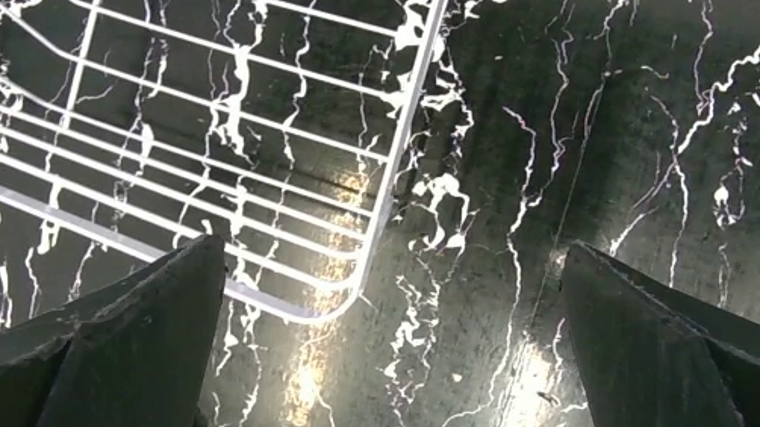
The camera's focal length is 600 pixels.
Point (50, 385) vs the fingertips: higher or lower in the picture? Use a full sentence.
Point (50, 385) is lower in the picture.
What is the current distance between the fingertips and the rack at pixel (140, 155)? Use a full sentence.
Right now, the rack at pixel (140, 155) is 10.2 in from the gripper tips.
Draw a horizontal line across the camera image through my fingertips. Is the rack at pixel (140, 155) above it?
Yes.
